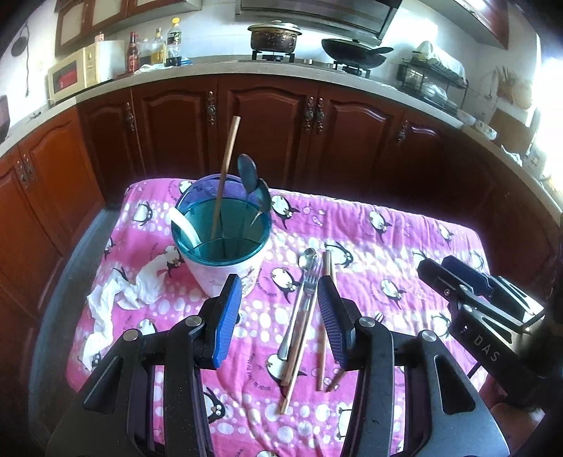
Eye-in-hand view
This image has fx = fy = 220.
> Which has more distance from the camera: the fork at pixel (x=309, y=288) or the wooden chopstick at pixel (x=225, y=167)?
the fork
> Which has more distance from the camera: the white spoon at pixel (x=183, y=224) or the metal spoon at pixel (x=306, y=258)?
the metal spoon
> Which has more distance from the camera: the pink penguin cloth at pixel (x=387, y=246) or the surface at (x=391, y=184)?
the surface at (x=391, y=184)
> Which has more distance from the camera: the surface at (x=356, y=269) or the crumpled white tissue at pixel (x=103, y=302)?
the surface at (x=356, y=269)
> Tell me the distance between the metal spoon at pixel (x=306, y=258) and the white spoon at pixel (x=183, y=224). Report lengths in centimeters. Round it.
approx. 22cm
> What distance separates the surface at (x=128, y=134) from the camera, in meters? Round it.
approx. 0.78m
